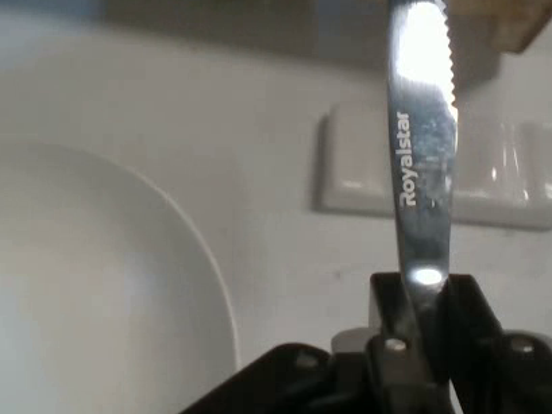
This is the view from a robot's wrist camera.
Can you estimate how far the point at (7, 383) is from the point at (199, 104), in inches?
5.4

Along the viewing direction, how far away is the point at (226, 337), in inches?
12.2

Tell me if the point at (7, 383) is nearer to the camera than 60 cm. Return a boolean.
True

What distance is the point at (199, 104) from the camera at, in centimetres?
35.6

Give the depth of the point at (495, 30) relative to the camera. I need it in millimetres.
342

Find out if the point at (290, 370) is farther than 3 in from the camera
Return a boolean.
True

